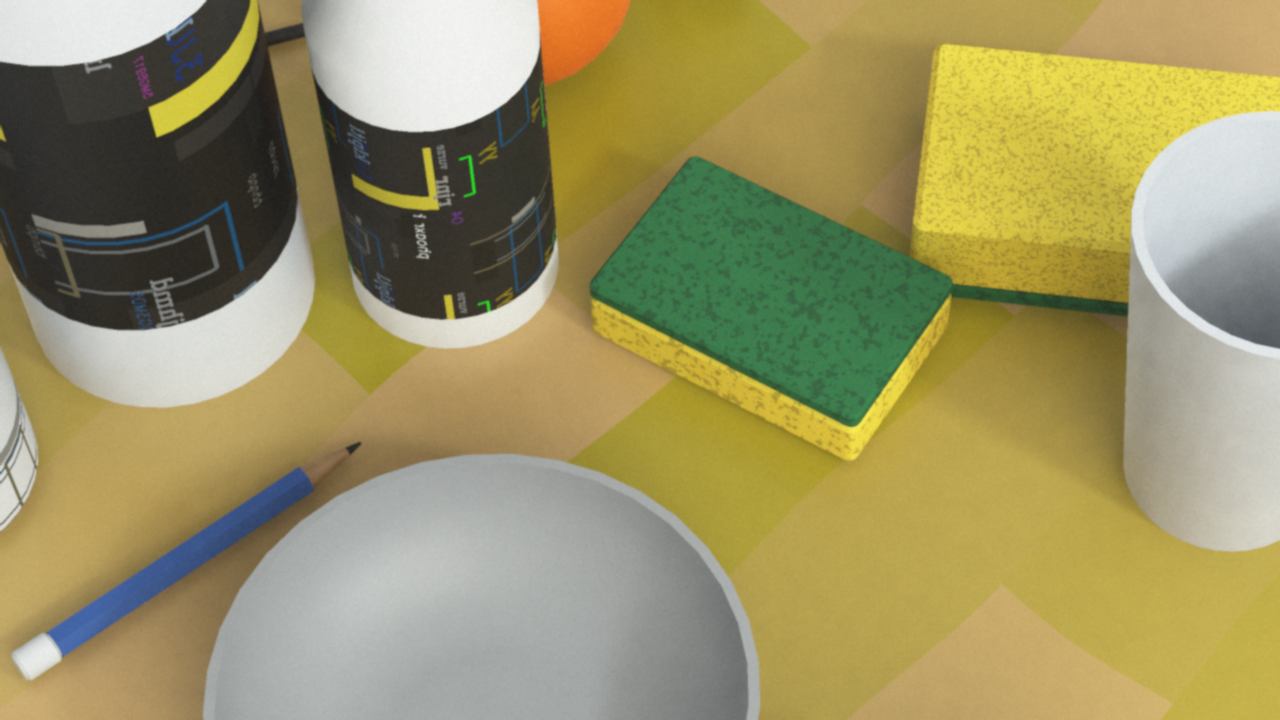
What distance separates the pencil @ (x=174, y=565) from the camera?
74.3 centimeters
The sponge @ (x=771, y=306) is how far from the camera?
77.0 centimeters
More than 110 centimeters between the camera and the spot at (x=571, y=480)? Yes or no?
No
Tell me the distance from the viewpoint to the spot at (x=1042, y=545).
74.9 centimeters
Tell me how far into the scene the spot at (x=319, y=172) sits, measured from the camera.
83.5 centimeters
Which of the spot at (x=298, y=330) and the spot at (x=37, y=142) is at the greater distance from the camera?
The spot at (x=298, y=330)
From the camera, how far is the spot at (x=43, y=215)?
71.2 centimeters
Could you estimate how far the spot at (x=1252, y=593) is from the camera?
73.9 centimeters
